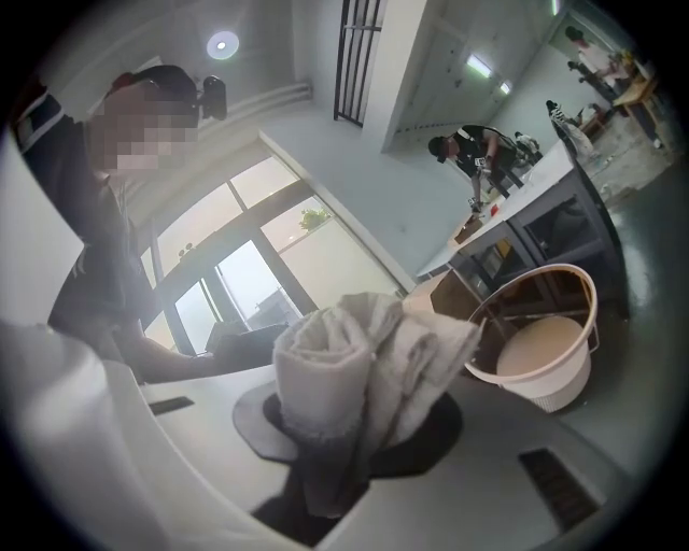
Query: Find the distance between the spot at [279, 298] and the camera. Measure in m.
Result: around 1.762 metres
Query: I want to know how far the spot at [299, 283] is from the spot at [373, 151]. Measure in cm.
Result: around 227.1 centimetres
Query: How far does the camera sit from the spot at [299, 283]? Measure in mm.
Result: around 1827 millimetres
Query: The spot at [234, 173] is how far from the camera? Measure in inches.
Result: around 88.4 inches
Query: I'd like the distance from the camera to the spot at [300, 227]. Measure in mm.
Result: around 2077 millimetres
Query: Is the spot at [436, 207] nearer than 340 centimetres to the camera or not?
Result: yes
